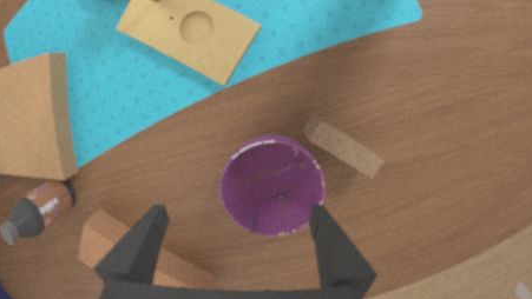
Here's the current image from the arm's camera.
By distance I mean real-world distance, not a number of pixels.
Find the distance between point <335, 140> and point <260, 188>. about 12 centimeters
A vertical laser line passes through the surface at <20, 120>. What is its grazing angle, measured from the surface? about 90 deg
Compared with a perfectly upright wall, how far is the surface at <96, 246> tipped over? about 90 deg
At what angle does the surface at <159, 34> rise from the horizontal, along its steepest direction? about 0 deg
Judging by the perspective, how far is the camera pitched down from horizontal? about 74 deg
